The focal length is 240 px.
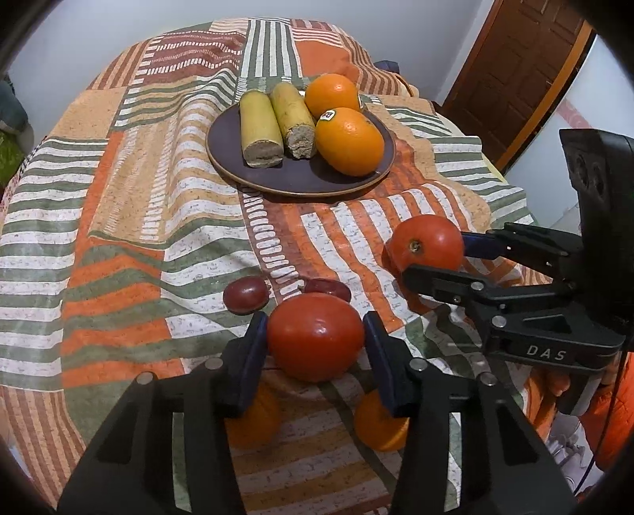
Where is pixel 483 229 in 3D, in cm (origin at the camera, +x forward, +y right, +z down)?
(19.8, 16.2, -2.6)

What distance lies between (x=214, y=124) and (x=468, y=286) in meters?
0.26

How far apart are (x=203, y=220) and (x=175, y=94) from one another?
0.855 ft

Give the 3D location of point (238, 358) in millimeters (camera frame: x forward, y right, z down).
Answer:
(80, -29, 37)

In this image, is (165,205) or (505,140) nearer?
(165,205)

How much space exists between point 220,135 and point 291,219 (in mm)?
121

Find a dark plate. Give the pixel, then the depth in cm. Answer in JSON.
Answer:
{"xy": [301, 186], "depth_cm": 18.8}

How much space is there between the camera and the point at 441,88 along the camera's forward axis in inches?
64.06

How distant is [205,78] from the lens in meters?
0.26

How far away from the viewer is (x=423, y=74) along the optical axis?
1439 mm

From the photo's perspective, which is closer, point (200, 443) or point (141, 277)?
point (200, 443)

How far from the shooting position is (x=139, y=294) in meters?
0.12

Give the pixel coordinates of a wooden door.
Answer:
[515, 60]

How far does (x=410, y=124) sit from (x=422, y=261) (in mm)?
242

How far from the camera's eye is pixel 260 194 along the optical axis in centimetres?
18.8

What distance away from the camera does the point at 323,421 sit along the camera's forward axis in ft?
0.35

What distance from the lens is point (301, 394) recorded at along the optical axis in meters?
0.10

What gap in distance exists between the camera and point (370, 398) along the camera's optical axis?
0.10 meters

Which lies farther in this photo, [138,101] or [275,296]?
[138,101]
